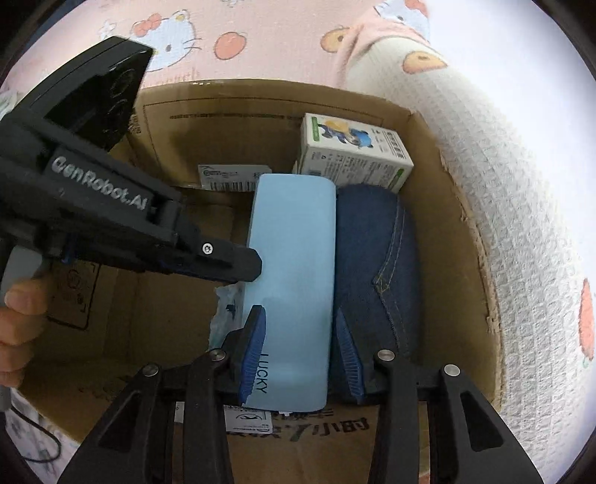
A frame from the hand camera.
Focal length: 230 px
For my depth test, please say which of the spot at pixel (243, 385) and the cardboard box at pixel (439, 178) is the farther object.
The cardboard box at pixel (439, 178) is deeper.
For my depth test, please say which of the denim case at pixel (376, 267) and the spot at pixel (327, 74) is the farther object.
The spot at pixel (327, 74) is deeper.
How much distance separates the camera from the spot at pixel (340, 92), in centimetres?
Somewhere near 16.1 centimetres.
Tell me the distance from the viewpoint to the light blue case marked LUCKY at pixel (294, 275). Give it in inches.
5.5 inches.
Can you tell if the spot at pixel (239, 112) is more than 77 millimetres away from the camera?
Yes.
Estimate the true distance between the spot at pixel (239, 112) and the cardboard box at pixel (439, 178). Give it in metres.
Roughly 0.176 metres.
